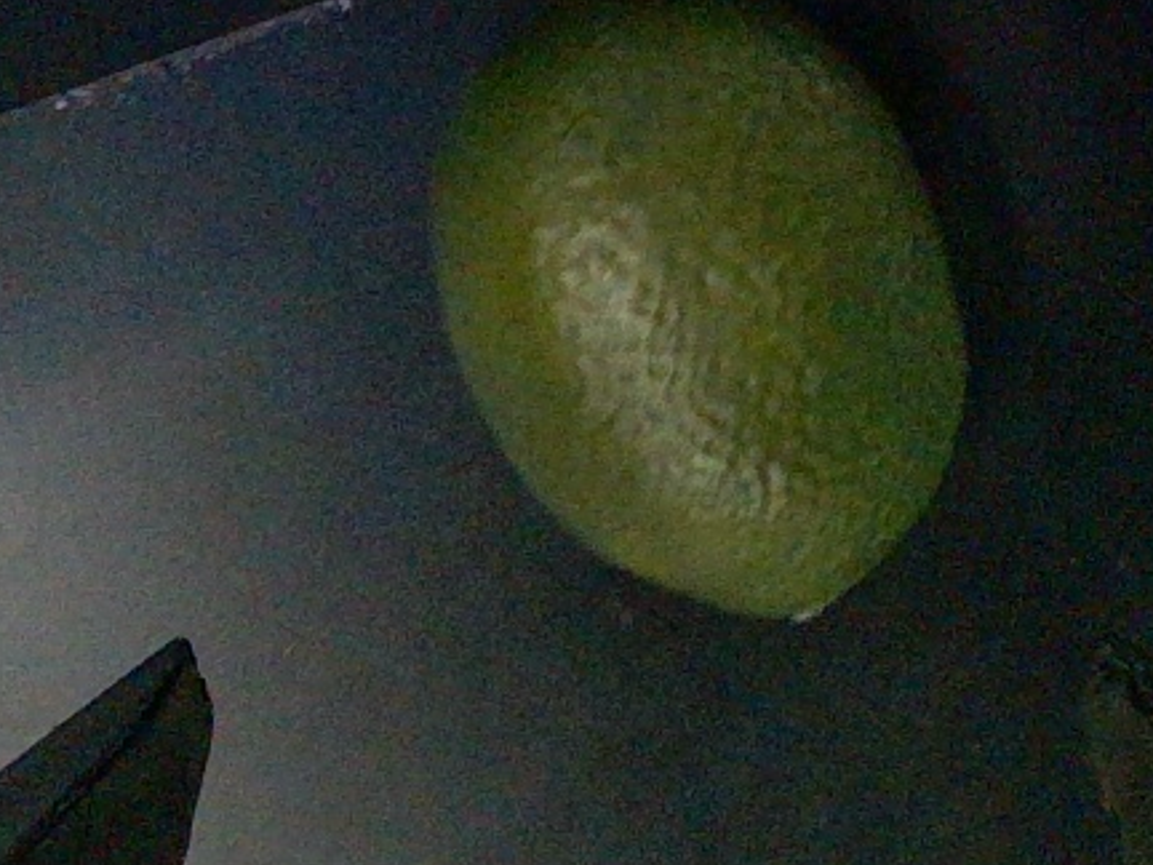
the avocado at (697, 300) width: 8 cm
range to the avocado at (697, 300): 11 cm
